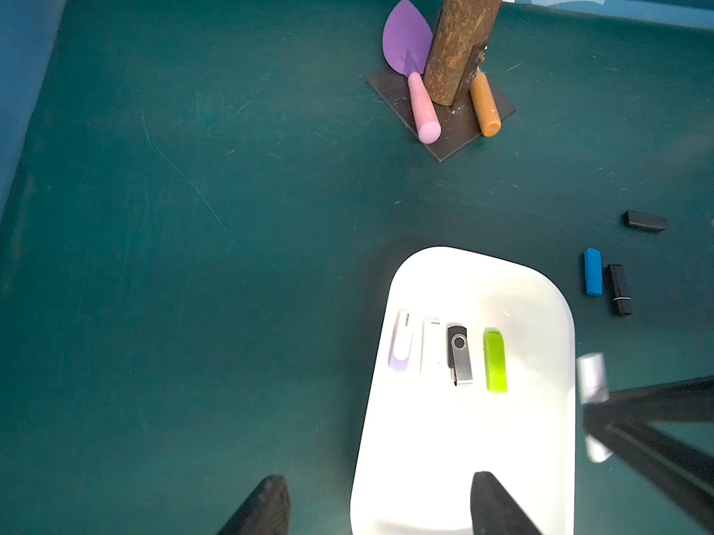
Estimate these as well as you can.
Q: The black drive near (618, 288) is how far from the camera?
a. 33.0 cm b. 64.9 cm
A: a
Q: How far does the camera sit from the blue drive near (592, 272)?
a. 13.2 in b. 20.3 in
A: a
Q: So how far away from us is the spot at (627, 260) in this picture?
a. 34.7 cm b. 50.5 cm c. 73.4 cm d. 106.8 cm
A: a
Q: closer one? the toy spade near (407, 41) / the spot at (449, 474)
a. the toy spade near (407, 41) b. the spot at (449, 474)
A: b
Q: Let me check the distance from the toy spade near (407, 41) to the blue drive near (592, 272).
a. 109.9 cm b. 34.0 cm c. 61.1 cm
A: b
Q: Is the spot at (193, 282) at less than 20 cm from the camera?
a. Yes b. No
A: b
